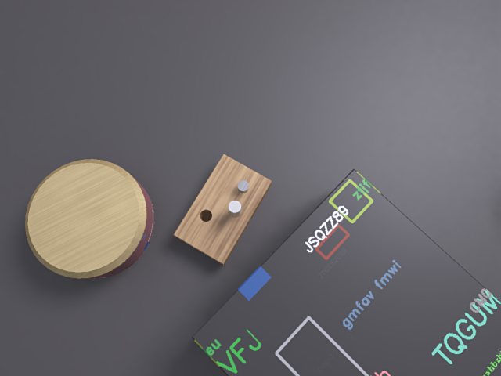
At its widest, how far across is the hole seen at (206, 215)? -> Roughly 9 millimeters
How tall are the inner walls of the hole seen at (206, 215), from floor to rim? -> Roughly 15 millimeters
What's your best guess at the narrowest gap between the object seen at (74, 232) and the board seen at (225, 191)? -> Roughly 18 millimeters
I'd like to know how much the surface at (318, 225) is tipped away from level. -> Roughly 0°
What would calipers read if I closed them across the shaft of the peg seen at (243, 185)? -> Roughly 8 millimeters
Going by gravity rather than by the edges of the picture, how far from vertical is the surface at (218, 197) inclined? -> Roughly 90°
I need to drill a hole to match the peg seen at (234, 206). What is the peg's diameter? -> Roughly 9 millimeters
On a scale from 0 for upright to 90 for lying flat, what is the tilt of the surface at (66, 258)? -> Roughly 90°
